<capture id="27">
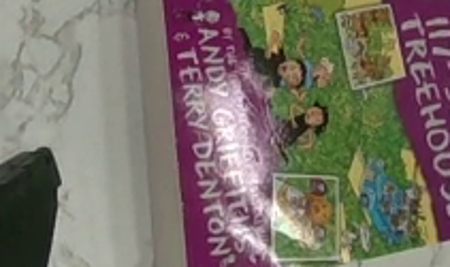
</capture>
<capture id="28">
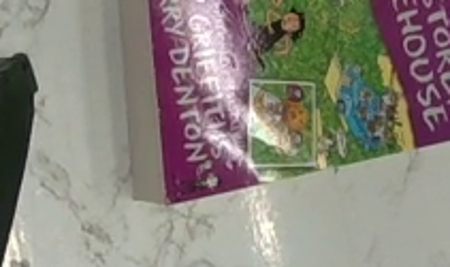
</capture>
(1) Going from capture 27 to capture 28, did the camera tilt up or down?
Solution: Down.
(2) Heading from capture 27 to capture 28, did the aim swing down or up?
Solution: Down.
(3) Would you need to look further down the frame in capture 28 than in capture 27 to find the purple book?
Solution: No.
